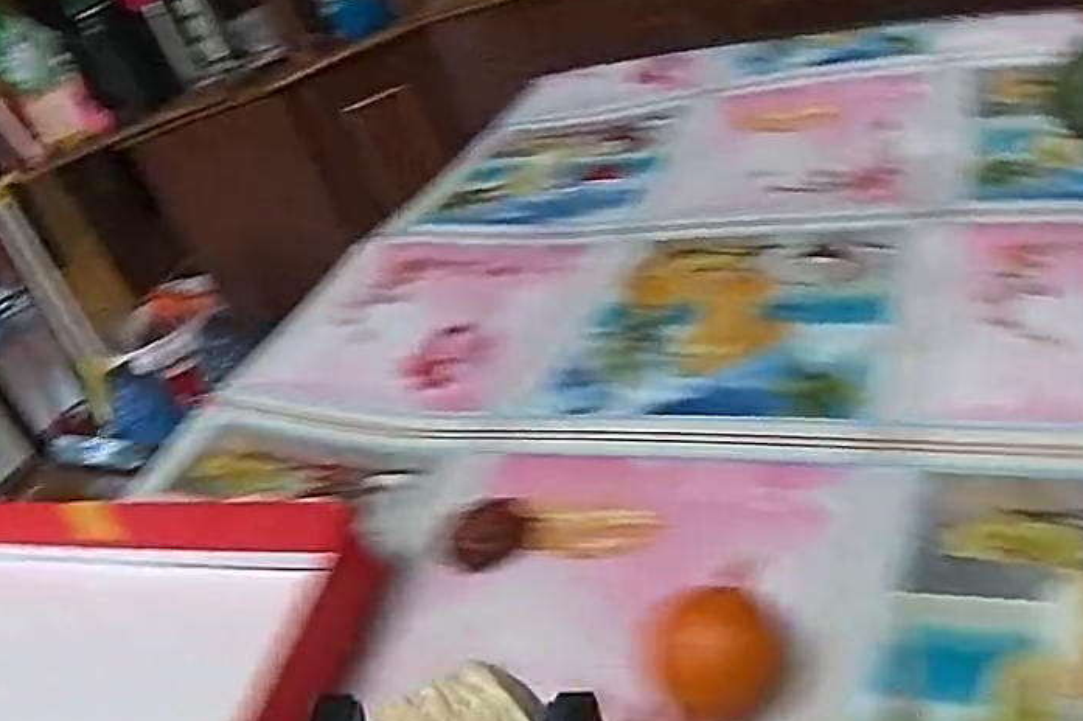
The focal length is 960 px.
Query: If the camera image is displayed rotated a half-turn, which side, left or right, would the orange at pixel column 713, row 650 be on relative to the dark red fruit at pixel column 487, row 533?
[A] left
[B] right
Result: A
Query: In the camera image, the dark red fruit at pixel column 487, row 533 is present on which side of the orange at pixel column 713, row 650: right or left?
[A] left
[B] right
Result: A
